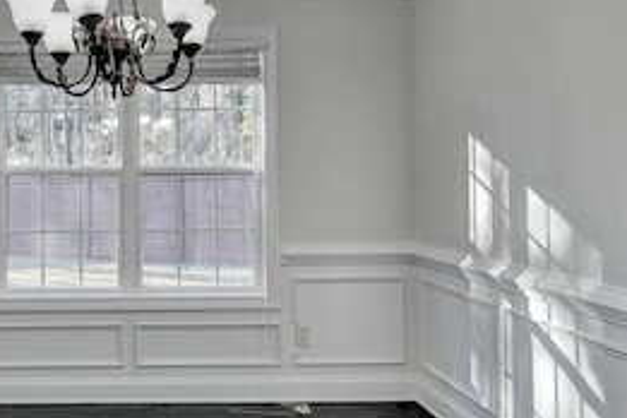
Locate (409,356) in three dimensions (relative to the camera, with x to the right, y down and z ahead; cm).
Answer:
(53, 86, 507)

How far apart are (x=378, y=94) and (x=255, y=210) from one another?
98 cm

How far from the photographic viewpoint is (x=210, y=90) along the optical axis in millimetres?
4953

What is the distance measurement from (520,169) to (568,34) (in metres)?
0.64

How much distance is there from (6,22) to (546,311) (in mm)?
3237

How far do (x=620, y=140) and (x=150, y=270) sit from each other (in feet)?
9.11

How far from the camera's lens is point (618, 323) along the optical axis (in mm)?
3053

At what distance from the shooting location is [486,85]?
407 centimetres

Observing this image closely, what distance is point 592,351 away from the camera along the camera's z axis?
3.22m

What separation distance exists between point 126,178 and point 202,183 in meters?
0.46

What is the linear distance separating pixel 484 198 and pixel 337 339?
136 cm

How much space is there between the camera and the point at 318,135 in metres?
4.94

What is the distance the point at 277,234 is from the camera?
4.90 meters

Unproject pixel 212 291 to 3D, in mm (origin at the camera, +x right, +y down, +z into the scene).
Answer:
(-606, 489, 4933)

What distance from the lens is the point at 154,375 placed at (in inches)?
190

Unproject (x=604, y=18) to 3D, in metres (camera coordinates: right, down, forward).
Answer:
(0.99, -0.67, 3.12)

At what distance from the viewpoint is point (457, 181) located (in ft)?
14.6

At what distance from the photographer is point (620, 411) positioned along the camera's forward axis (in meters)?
3.05
